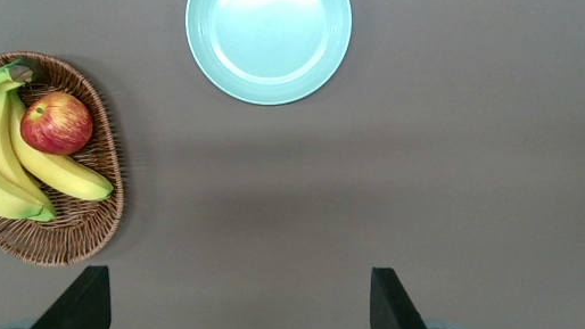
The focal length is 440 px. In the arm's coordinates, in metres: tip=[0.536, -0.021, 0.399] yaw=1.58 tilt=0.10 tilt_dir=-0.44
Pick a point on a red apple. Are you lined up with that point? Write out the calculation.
Red apple: pixel (57, 122)
Spot straight below the gripper: (275, 104)
Error right in the picture ≈ -0.246 m
Error up in the picture ≈ -0.010 m
Picture right, in the arm's axes = (cos(yaw), sin(yaw)) = (cos(1.58), sin(1.58)) = (-0.009, 1.000)
Picture up, in the arm's axes = (-sin(yaw), cos(yaw)) = (-1.000, -0.009)
Move = error right × picture right + error up × picture up = -0.246 × (-0.009, 1.000) + (-0.010) × (-1.000, -0.009) = (0.012, -0.246) m
Target = tip + move = (0.536, -0.021) + (0.012, -0.246) = (0.548, -0.267) m
Distance to move = √(0.012² + (-0.246)²) = 0.246 m
Lined up (within 0.02 m)? 0.246 ≥ 0.02, so no
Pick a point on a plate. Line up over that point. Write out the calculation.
Plate: pixel (268, 10)
Spot straight below the gripper: (275, 104)
Error right in the picture ≈ -0.008 m
Error up in the picture ≈ 0.113 m
Picture right, in the arm's axes = (cos(yaw), sin(yaw)) = (cos(1.58), sin(1.58)) = (-0.009, 1.000)
Picture up, in the arm's axes = (-sin(yaw), cos(yaw)) = (-1.000, -0.009)
Move = error right × picture right + error up × picture up = -0.008 × (-0.009, 1.000) + 0.113 × (-1.000, -0.009) = (-0.113, -0.009) m
Target = tip + move = (0.536, -0.021) + (-0.113, -0.009) = (0.423, -0.030) m
Distance to move = √((-0.113)² + (-0.009)²) = 0.113 m
Lined up to begin with (within 0.02 m)? 0.113 ≥ 0.02, so no
